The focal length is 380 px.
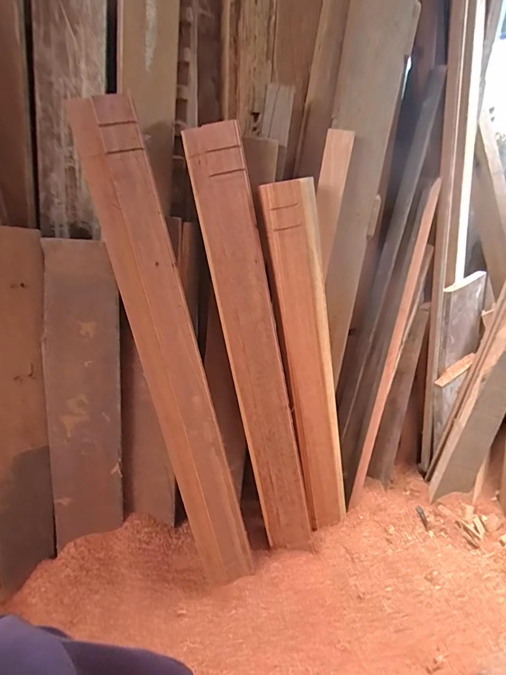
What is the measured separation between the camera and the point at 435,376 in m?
1.096

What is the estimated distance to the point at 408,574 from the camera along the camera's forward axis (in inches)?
36.32

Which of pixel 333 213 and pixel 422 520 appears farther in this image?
pixel 422 520

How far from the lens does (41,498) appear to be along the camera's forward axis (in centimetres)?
76.5

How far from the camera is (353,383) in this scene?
1007 millimetres

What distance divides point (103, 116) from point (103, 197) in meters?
0.118

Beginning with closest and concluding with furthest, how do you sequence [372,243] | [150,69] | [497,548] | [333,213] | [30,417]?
1. [150,69]
2. [30,417]
3. [333,213]
4. [372,243]
5. [497,548]

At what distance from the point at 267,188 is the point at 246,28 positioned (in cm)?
29.0

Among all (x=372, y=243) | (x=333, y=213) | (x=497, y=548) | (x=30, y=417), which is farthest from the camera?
(x=497, y=548)

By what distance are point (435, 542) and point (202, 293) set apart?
924 mm

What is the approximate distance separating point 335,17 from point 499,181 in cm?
72.6

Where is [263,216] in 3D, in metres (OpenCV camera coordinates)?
(0.019, -0.230, 0.730)

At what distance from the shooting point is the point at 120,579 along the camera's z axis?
2.617 ft

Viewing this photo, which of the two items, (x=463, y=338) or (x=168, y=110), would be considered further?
(x=463, y=338)

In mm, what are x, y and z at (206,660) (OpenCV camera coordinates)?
(-85, 584, 691)

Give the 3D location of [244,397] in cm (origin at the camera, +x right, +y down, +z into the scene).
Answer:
(-1.8, 12.6, 80.3)

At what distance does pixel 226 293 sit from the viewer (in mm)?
740

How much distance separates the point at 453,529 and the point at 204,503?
2.525 ft

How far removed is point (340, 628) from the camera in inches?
30.85

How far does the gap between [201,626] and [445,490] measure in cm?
77.9

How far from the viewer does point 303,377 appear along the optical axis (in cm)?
83.3

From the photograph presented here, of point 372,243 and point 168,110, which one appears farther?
point 372,243

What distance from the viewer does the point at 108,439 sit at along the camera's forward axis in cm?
77.9
